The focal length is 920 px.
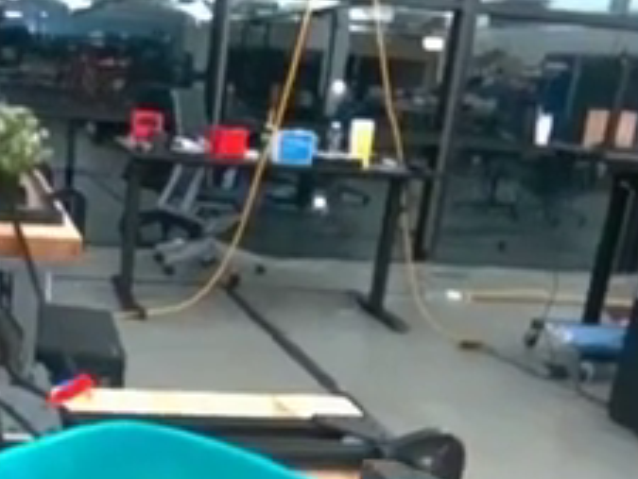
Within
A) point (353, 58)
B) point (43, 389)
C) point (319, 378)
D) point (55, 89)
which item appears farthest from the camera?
point (353, 58)

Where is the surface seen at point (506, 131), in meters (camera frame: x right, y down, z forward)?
(0.955, -0.561, 5.417)

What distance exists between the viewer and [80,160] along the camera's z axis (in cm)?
473.2

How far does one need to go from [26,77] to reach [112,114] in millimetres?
471

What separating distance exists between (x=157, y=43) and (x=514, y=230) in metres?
2.276

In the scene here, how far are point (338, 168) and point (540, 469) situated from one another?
6.202ft

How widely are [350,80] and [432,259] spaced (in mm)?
1135

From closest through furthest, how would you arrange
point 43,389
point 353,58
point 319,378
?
point 43,389
point 319,378
point 353,58

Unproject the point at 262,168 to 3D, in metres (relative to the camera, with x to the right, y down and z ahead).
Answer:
(-0.293, -0.344, 4.630)

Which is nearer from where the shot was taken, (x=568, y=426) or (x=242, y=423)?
(x=242, y=423)

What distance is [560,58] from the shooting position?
17.758 ft

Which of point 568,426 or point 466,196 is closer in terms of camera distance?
point 568,426

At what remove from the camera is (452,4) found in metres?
5.223

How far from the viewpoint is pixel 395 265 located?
5538mm

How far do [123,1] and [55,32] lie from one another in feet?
1.238

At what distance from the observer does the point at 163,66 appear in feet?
15.692

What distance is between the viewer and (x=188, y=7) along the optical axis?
4.799 meters

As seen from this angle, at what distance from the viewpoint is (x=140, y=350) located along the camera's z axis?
3746 millimetres

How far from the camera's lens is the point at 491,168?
5495 mm

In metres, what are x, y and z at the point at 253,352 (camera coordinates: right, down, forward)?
(-0.283, 0.484, 3.974)

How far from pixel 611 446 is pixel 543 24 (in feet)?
8.374

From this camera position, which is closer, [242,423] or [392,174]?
[242,423]

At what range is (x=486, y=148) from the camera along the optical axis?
212.50 inches
